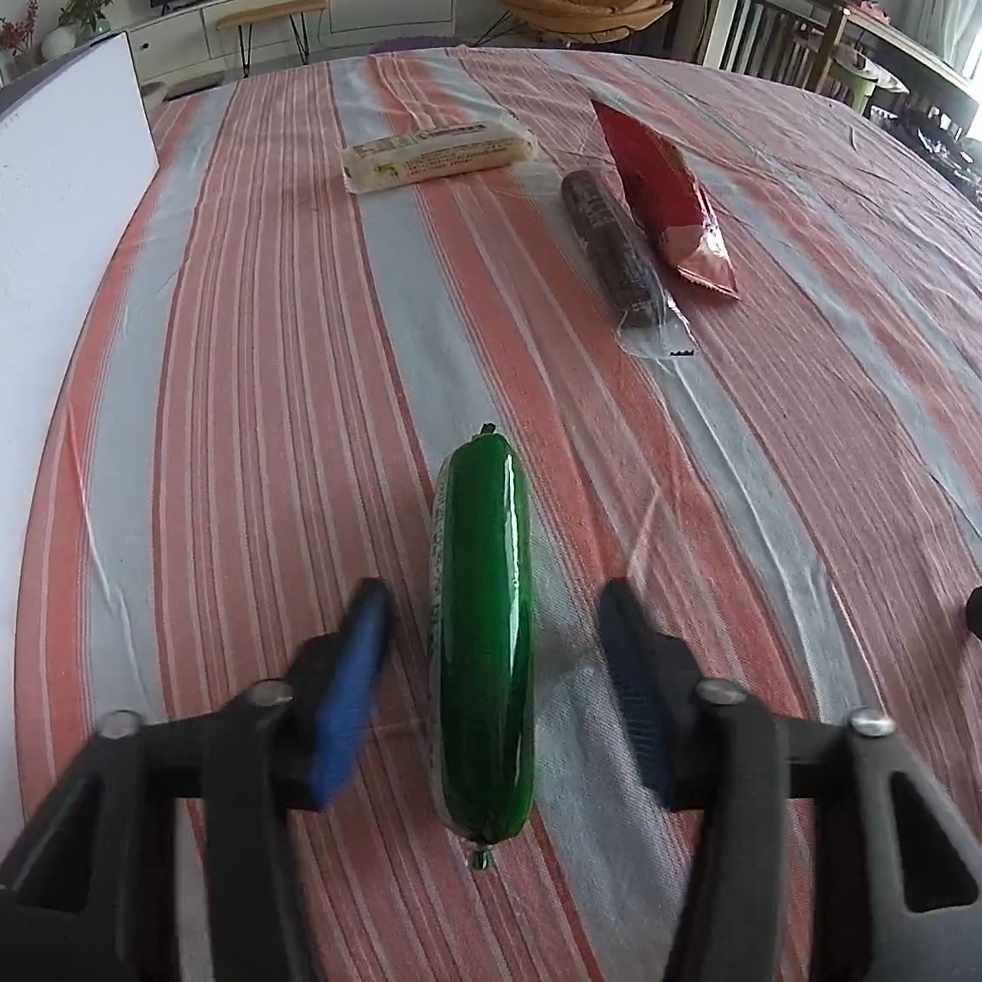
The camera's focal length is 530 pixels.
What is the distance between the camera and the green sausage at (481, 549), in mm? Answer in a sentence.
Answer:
In this image, the depth of the green sausage at (481, 549) is roughly 111 millimeters.
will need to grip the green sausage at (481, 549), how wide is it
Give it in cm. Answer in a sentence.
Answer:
The green sausage at (481, 549) is roughly 2.0 centimeters across.
